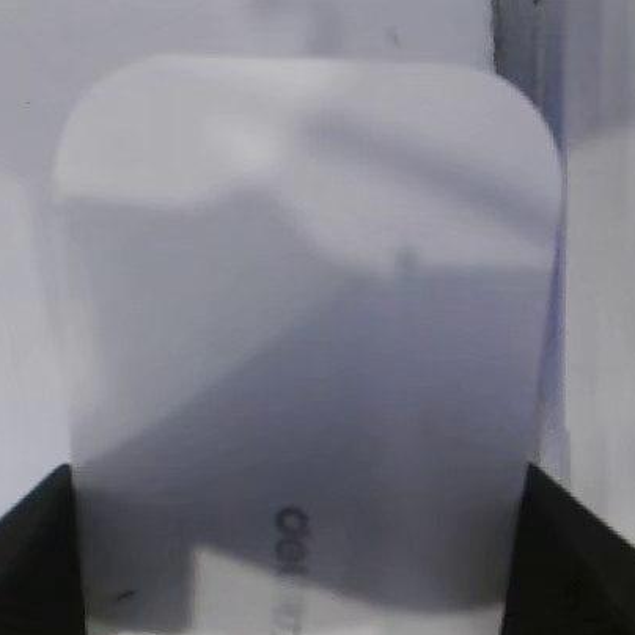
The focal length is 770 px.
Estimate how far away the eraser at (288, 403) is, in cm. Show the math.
Physical span ≈ 6.0 cm
Endpoints: (71, 403), (536, 403)
Span in the image = 536 - 71 = 465 px
Distance = focal length · physical span / span in the image = 770 · 6.0 / 465 = 9.9 cm
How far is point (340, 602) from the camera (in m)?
0.11
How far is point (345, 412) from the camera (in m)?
0.10
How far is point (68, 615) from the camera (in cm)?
10.2
